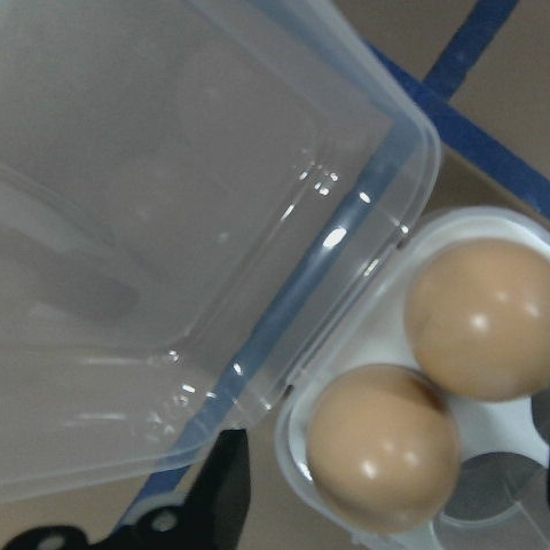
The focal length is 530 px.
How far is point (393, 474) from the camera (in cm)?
12.6
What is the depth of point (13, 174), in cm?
17.0
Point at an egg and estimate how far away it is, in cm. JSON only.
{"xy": [382, 432], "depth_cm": 12.8}
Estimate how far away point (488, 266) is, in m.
0.12
